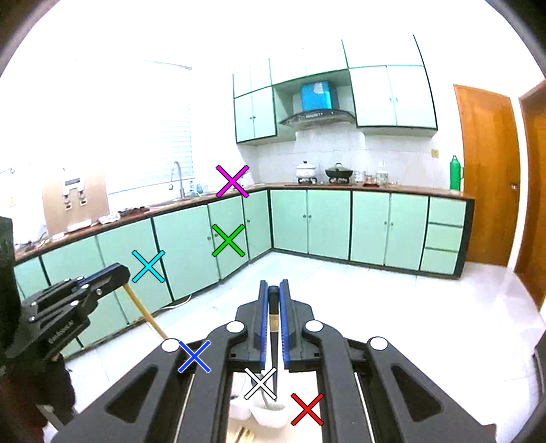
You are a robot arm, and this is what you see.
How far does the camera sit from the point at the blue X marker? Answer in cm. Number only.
7
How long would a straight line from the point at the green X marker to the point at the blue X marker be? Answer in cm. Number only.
184
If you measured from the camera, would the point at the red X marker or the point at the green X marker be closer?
point at the red X marker
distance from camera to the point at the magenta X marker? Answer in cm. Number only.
256
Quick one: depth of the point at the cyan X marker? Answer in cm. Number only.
126
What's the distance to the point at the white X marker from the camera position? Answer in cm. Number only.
28
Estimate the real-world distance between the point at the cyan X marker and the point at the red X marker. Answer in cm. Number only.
135
